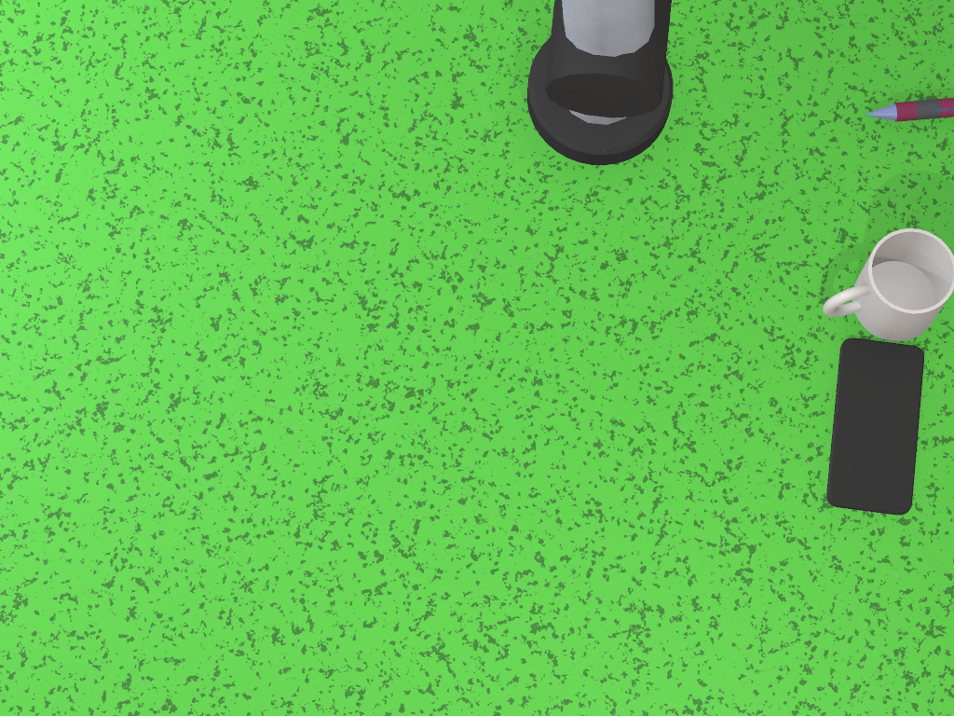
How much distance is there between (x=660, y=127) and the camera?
2.274 m

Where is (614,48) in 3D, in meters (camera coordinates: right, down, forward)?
(0.113, -0.254, 2.098)

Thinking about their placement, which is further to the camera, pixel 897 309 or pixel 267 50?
pixel 267 50

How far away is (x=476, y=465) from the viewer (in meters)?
2.216

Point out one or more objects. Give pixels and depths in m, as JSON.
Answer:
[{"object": "mug", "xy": [899, 285], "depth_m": 2.262}]

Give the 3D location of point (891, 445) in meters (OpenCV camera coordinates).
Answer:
(0.360, 0.076, 2.219)

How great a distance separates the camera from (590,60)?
6.938 feet

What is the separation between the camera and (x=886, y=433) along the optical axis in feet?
7.289

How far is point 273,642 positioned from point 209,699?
7.2cm

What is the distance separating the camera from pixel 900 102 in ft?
7.548

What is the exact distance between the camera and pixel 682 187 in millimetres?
2287

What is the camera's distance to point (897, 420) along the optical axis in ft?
7.299

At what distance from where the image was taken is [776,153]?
2298 mm

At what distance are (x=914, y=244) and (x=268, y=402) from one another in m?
0.579

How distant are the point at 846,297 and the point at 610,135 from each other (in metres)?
0.257

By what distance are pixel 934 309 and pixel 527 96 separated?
16.20 inches
